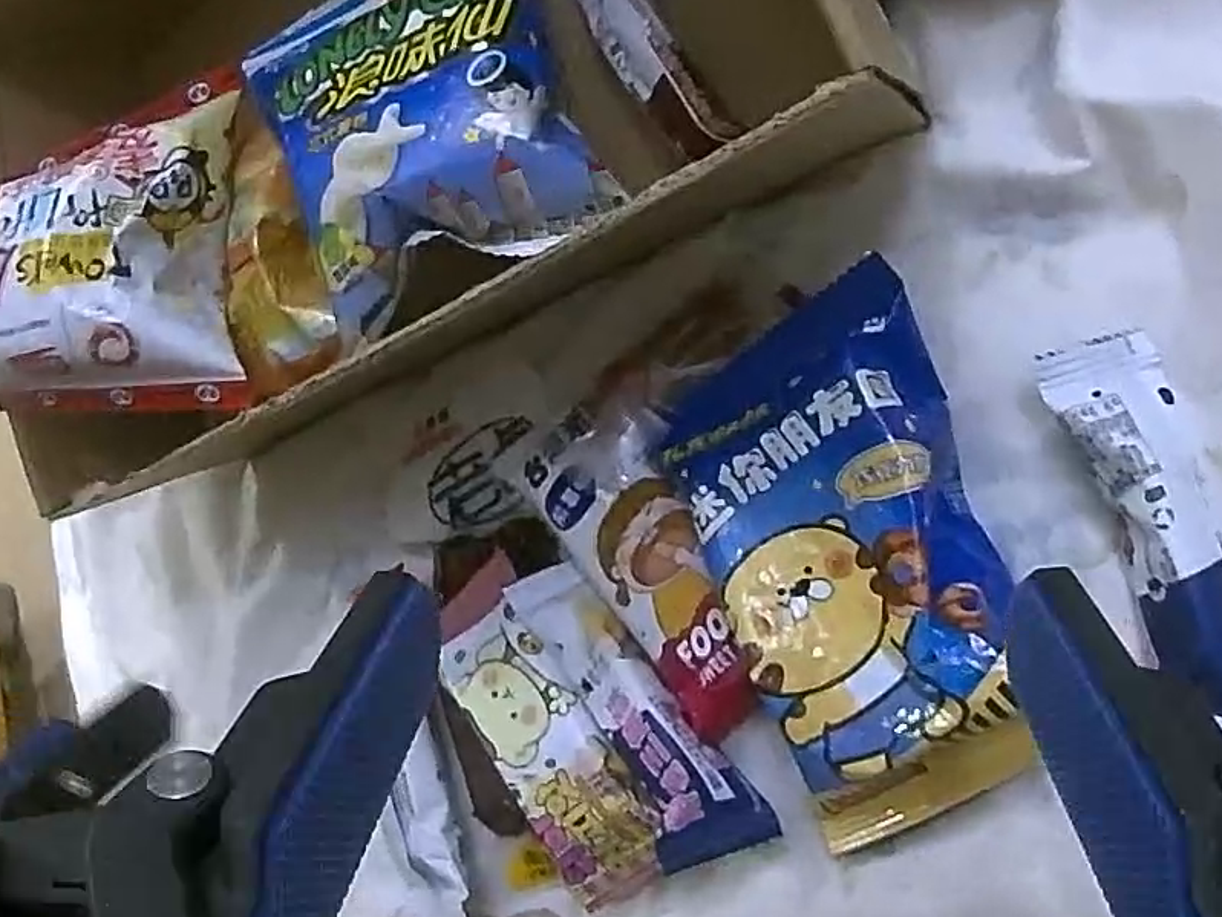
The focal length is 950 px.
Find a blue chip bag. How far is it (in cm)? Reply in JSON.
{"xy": [865, 588], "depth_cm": 18.5}
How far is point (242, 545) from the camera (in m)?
0.312
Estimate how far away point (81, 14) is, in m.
0.280
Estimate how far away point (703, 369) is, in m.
0.230
